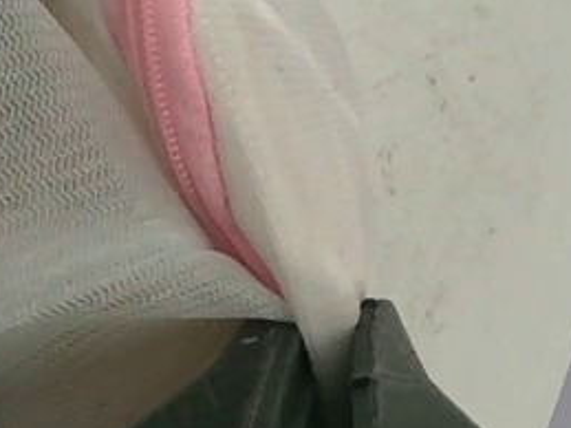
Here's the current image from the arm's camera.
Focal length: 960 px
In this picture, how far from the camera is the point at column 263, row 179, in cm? 12.2
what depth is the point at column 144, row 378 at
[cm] 12.6
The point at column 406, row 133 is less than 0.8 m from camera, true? yes
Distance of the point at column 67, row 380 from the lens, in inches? 4.9
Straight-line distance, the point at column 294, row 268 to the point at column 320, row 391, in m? 0.016
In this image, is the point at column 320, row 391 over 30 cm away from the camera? no
